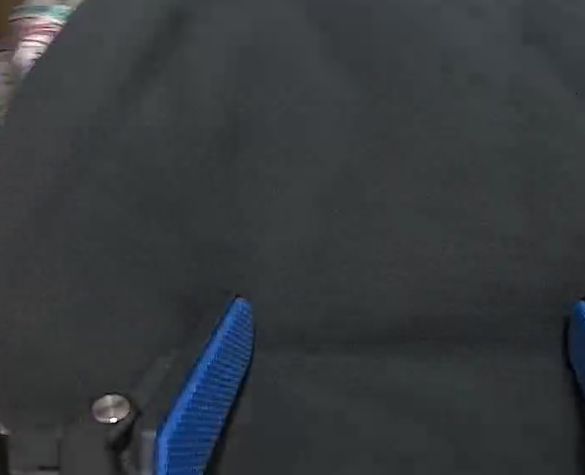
(1) I wonder if pixel (x=39, y=393) is further away from the camera than pixel (x=10, y=237).
Solution: No
(2) Tell me the distance between the camera and pixel (x=122, y=6). In cm, please.
Solution: 17.8cm
(3) Estimate the real-world distance between pixel (x=10, y=237) and pixel (x=122, y=6). In cm, please.
Solution: 9.6cm
(4) What's the camera's distance to pixel (x=273, y=174)? In cm, please.
Solution: 13.9cm
(5) Depth reading at pixel (x=376, y=4)? In cm, please.
Solution: 16.3cm
